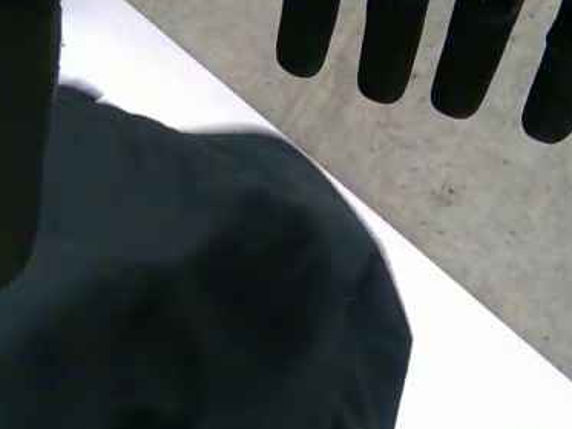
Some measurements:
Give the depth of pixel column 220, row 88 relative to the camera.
74.8 cm
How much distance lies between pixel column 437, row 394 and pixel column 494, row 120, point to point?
30.8 cm
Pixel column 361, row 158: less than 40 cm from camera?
No
